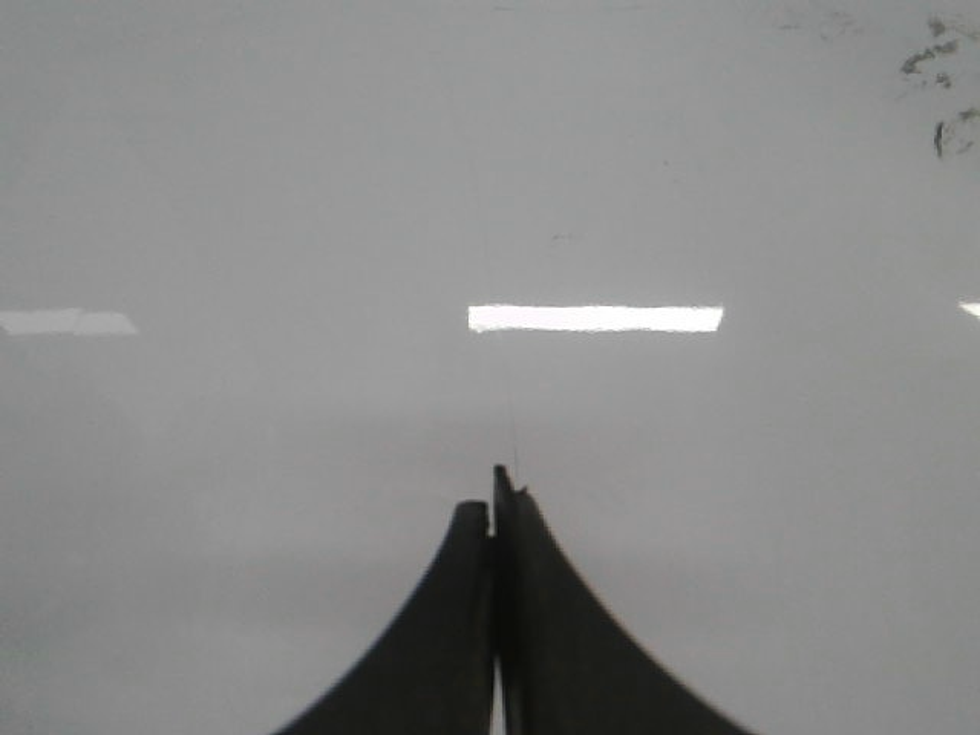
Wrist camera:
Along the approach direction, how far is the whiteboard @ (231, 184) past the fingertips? approx. 9.1 inches
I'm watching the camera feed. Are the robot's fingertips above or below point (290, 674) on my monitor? above
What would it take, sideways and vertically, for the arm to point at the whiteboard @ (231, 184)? left 4.5 inches, up 0.9 inches
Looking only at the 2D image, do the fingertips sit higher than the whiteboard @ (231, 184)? no
